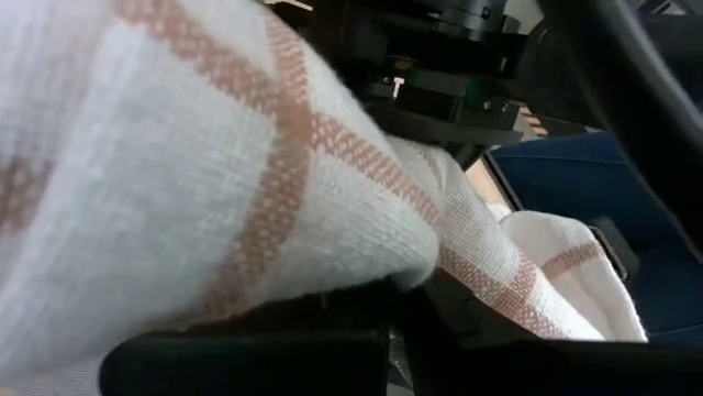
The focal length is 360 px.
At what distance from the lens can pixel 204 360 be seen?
3.5 cm

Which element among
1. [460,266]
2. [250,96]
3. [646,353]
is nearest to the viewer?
[646,353]

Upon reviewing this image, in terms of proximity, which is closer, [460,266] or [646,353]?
[646,353]

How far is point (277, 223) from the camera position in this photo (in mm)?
59

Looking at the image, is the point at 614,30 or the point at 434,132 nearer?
the point at 614,30

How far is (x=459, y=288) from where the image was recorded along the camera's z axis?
0.244 feet

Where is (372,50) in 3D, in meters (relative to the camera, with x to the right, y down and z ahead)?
(0.005, -0.041, 0.095)

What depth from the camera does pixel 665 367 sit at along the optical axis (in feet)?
0.111

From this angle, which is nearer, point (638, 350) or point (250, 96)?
point (638, 350)

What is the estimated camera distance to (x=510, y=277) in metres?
0.095

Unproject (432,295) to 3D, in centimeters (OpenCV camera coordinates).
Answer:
(1.6, 1.9, 7.2)

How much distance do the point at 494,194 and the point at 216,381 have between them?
0.296 m

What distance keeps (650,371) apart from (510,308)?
0.062 metres

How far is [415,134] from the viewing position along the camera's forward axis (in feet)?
0.314

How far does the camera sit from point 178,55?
0.050 m

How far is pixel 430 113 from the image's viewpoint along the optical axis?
0.097 metres

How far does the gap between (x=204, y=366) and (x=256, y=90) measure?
0.130 ft

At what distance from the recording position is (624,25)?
0.043m

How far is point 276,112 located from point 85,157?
0.027 metres

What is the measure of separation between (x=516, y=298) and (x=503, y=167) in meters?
0.262

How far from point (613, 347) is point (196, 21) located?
0.217 feet

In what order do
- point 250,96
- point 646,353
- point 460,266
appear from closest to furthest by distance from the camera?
point 646,353 → point 250,96 → point 460,266

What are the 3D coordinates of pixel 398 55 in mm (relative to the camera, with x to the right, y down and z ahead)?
(12, -40, 97)
